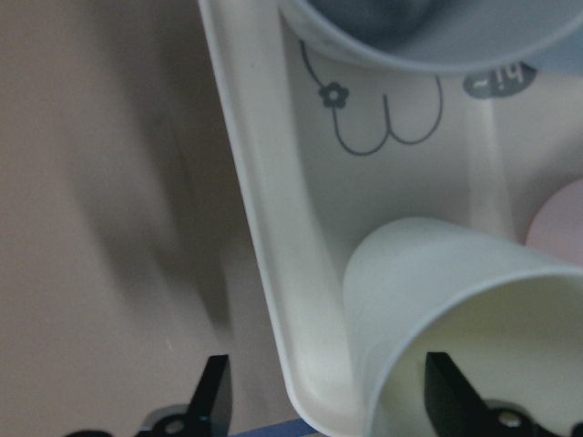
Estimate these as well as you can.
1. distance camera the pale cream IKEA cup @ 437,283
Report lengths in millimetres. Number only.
119
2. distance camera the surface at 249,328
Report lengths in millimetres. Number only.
179
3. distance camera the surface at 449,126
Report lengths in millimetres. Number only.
162
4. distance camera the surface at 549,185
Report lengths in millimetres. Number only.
170
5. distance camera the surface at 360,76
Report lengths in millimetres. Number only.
155
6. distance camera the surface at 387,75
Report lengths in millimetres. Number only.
156
